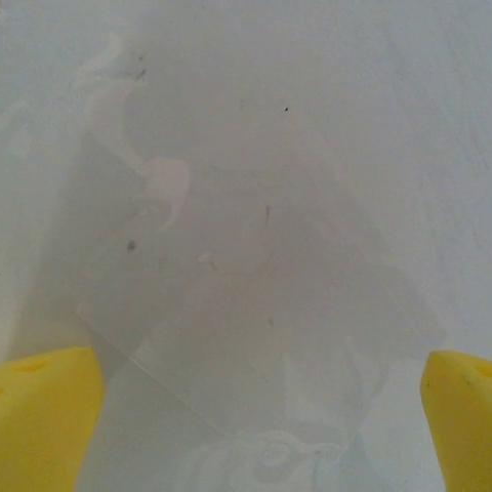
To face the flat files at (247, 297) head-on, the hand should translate 3 millimeters left and 8 millimeters up.
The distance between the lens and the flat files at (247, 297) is 106 millimeters.
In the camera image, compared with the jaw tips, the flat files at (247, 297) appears higher.
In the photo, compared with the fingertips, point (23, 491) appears lower.
